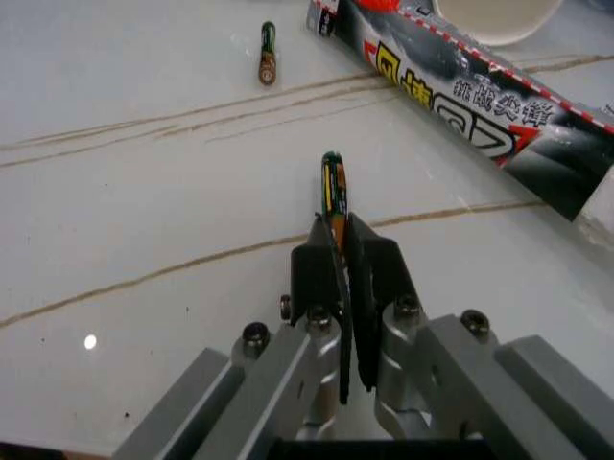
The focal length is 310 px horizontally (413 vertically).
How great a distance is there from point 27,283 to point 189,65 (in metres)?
0.125

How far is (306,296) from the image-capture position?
95 millimetres

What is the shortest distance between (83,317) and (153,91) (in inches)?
4.26

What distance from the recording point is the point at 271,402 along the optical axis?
64mm

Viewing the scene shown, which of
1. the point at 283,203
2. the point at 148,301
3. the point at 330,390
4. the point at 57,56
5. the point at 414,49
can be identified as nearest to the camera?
the point at 330,390

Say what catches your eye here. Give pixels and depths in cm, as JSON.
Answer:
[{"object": "small green-and-orange battery", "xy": [333, 191], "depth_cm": 13.6}, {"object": "red-and-white tube box", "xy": [461, 86], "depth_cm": 15.2}]

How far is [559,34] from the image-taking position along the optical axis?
228mm

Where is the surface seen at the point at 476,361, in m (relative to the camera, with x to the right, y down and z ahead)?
(0.038, 0.021, 0.068)

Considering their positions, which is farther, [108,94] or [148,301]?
[108,94]

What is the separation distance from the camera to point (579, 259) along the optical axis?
133 mm

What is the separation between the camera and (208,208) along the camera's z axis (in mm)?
141

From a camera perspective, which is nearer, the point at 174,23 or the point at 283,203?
the point at 283,203

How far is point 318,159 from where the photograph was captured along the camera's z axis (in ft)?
0.515

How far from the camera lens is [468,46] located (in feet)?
0.501

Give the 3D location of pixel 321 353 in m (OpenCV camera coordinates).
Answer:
(0.005, 0.025, 0.084)

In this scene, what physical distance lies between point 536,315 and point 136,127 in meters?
0.197

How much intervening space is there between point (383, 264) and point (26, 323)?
0.130 m

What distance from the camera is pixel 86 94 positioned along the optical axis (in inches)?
6.99
